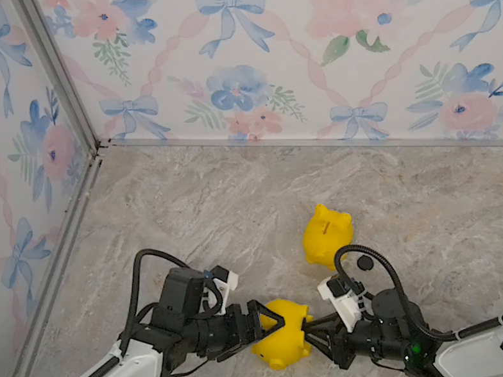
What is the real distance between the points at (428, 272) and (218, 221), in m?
0.47
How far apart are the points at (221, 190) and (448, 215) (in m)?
0.53
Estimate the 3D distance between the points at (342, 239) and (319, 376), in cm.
26.4
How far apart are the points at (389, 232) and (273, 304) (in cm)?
33.9
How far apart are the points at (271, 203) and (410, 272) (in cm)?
34.9
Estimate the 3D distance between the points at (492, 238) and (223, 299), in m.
0.62
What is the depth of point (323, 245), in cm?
95.3
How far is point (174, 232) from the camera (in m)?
1.06
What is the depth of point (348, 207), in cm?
111.2
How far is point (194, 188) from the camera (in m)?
1.14
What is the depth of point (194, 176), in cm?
116.7
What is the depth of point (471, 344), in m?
0.62
